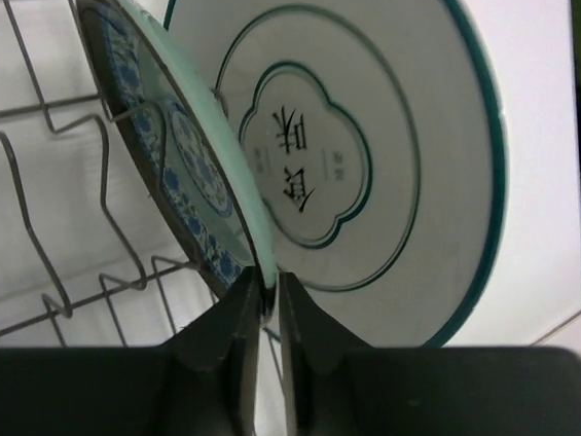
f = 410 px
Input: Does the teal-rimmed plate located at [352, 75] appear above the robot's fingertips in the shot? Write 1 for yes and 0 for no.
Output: 1
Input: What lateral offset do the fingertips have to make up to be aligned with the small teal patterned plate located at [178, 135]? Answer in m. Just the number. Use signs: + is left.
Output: 0.044
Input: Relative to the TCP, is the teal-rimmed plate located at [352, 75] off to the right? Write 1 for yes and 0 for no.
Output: 1
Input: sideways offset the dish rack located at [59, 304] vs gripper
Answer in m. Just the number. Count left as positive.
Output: 0.126
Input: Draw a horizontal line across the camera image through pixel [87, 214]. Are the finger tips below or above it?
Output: below
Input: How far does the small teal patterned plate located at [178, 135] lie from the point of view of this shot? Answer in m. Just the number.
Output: 0.204
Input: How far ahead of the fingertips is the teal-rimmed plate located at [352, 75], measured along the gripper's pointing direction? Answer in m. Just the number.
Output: 0.059
